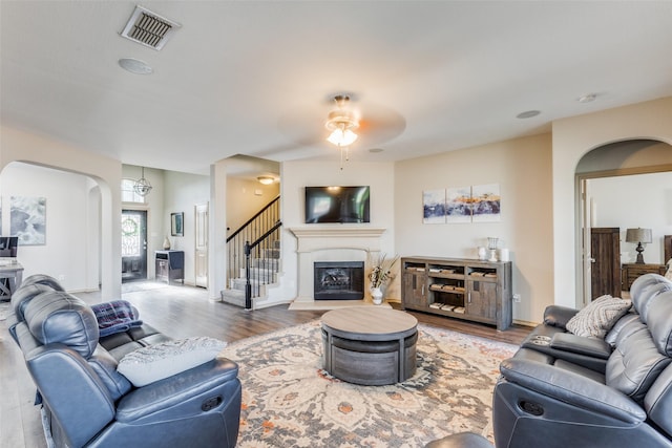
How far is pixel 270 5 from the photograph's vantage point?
187 cm

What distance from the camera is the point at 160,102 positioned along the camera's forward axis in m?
3.27

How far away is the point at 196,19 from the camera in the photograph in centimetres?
199

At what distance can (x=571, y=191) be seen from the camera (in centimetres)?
367

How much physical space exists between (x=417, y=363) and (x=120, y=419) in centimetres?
259

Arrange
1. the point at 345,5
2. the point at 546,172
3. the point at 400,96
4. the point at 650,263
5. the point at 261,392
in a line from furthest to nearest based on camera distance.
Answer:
the point at 650,263 → the point at 546,172 → the point at 400,96 → the point at 261,392 → the point at 345,5

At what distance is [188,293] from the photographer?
7.08 meters

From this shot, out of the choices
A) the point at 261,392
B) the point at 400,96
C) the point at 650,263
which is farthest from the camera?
the point at 650,263

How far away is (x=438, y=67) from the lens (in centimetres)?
261

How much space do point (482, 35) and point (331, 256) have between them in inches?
177

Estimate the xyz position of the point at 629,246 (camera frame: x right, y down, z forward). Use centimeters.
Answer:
(575, 43, 610)

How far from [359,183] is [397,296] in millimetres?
2321

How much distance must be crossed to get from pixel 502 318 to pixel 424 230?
196cm

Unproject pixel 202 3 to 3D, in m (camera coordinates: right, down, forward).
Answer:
(-0.80, -1.31, 1.85)

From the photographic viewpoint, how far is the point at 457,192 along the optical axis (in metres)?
5.31

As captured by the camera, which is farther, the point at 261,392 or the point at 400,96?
the point at 400,96

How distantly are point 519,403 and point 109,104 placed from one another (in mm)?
4337

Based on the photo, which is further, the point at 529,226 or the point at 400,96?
the point at 529,226

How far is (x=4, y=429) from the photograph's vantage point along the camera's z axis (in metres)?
2.15

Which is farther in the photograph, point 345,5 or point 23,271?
point 23,271

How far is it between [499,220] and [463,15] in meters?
3.60

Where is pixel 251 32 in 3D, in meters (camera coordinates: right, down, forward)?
(-0.58, -1.31, 2.12)

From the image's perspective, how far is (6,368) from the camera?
3.13 m
